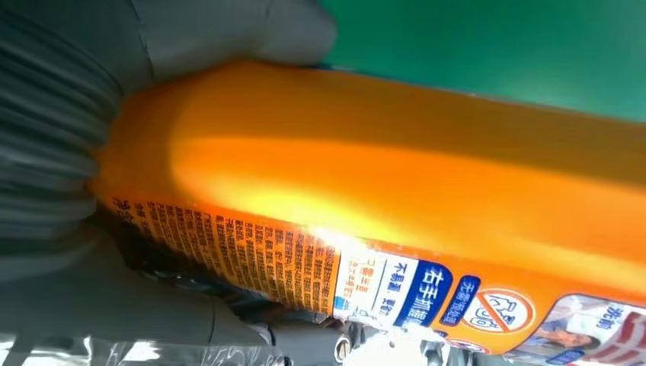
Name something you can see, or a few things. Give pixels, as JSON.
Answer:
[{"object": "bottle", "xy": [382, 176]}]

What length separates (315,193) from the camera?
0.250 ft

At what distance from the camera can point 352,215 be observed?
0.077 m
